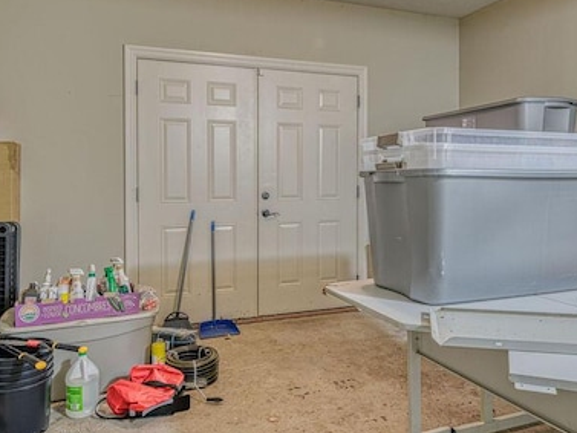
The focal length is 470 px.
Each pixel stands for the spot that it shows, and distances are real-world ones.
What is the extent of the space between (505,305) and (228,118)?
2752mm

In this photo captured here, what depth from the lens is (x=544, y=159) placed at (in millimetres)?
1469

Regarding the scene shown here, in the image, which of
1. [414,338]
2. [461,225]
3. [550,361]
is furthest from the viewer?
[414,338]

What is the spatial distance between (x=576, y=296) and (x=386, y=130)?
2923 mm

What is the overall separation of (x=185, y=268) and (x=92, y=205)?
824 millimetres

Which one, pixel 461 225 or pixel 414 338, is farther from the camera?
pixel 414 338

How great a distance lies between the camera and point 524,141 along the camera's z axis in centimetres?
144

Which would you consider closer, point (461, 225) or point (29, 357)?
point (461, 225)

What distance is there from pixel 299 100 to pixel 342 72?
1.58 feet

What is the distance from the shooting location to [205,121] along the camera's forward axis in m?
3.62

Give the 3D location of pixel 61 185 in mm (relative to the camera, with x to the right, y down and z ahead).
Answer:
(-1587, -220, 3274)

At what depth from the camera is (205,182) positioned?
3646 mm

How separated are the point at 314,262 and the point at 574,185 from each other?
2.70 meters

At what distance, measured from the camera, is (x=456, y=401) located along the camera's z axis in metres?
2.40

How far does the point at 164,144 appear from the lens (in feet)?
11.5

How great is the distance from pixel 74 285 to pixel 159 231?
1.06 meters

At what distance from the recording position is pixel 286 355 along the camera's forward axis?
3.07 meters

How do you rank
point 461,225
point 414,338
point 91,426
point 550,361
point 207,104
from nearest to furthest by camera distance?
1. point 550,361
2. point 461,225
3. point 414,338
4. point 91,426
5. point 207,104

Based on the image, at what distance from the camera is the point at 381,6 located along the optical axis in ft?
13.3

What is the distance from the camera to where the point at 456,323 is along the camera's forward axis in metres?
1.21

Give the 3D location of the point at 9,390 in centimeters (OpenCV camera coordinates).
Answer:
(-119, 74, 204)

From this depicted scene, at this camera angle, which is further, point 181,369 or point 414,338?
point 181,369

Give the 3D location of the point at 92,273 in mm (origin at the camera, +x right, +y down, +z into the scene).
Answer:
(-1080, 307, 2598)
